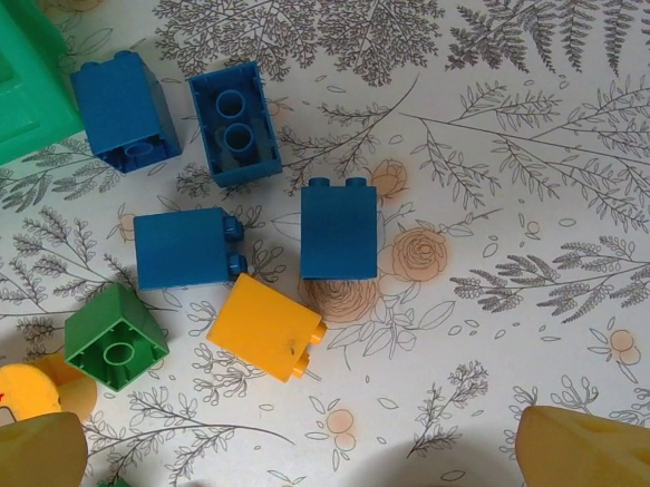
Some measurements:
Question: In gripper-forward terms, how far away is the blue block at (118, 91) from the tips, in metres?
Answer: 0.132 m

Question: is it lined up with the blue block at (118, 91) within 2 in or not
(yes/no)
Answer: no

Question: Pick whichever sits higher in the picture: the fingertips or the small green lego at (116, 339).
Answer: the small green lego at (116, 339)

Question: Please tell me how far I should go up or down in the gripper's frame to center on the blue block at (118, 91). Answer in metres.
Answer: up 0.061 m

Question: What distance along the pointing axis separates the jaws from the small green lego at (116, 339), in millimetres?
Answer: 92 mm

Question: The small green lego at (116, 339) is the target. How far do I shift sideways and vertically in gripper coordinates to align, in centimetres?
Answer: left 8.0 cm / down 3.8 cm

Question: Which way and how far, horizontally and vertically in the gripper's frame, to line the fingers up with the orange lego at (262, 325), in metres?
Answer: left 0.015 m / down 0.026 m

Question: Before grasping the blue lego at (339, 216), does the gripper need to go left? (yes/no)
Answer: no

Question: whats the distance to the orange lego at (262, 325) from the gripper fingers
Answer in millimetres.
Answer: 88 mm

